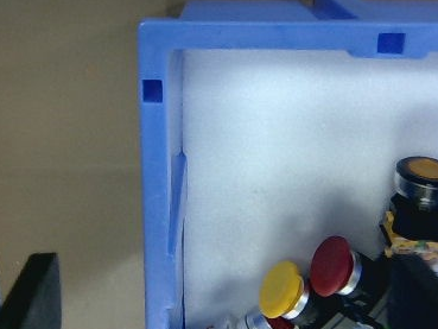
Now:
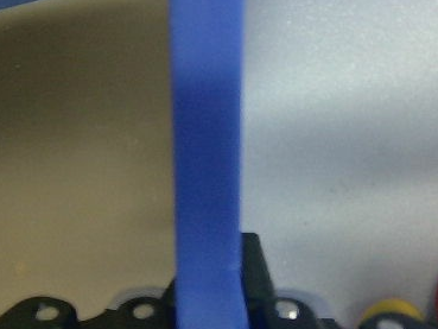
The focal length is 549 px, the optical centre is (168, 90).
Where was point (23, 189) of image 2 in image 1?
out of view
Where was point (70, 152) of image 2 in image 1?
out of view
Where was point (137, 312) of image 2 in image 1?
on the gripper
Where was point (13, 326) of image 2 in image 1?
on the gripper
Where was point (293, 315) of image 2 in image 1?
on the gripper
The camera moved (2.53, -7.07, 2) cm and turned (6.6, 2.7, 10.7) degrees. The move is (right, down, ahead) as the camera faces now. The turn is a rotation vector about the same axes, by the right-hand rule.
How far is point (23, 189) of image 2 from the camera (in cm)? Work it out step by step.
Same point in image 1: out of view, so can't triangulate
Estimated depth ~ 33.9 cm
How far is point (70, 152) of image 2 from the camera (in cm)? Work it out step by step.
Same point in image 1: out of view, so can't triangulate
Estimated depth ~ 33.5 cm
